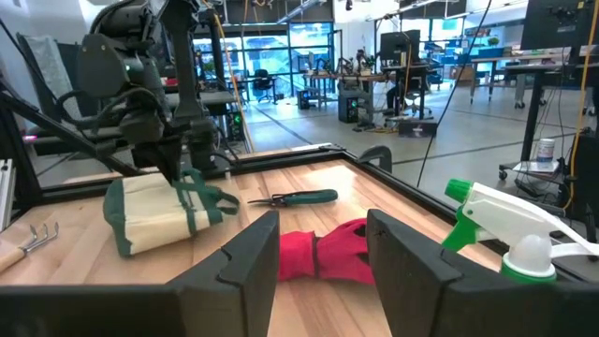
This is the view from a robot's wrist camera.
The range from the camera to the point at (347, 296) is 0.34 metres.
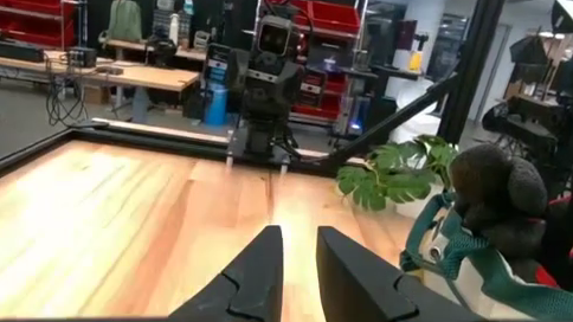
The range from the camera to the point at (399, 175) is 0.61 metres.
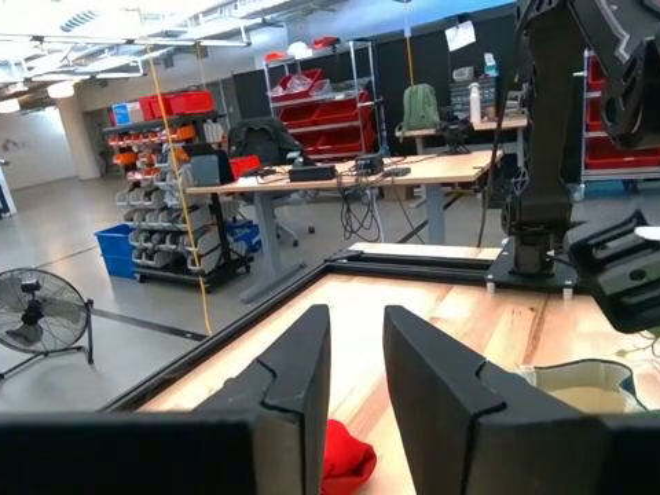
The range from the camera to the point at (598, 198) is 3.97 metres.
